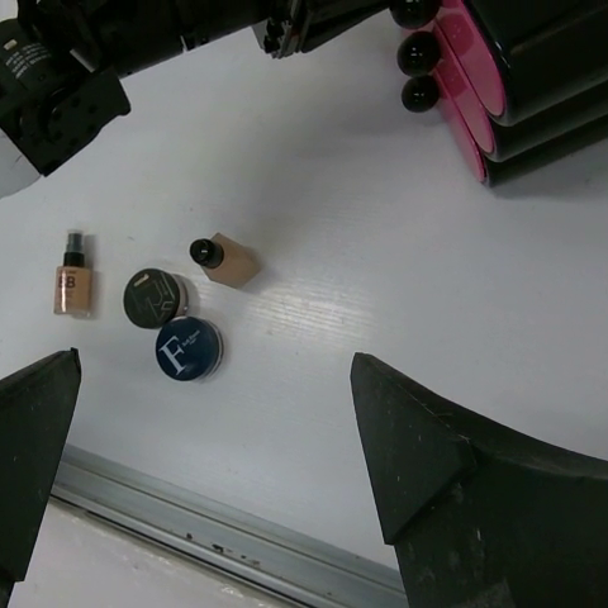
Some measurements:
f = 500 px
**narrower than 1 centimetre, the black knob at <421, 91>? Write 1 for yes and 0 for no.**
0

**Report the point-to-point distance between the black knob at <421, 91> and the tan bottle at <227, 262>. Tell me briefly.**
Just about 21.3 centimetres.

